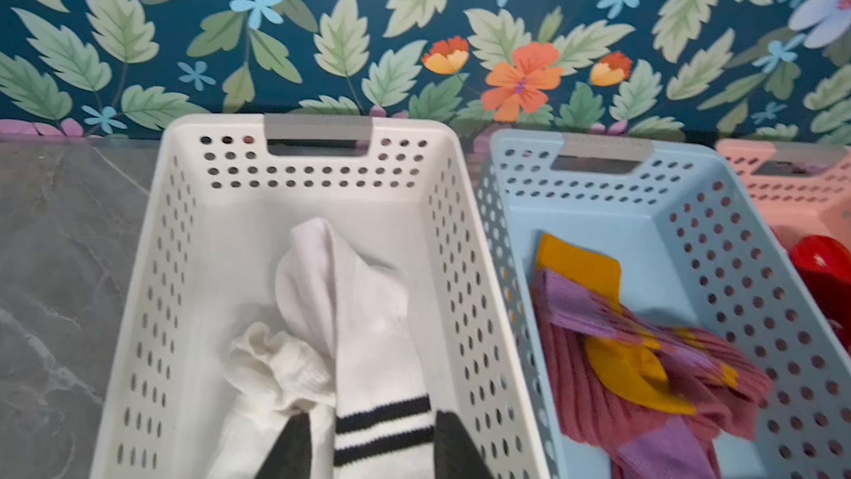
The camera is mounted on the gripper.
Looking down the gripper's axis, how far ahead of the tips is the white sock at [340, 301]? I need it in cm. Leave out the unit. Answer: 13.6
What distance lies between the white basket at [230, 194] and the tips of the gripper? I need it in cm. Leave out the unit. Answer: 27.6
The white sock at [340, 301]: left or right of the hand? Answer: left
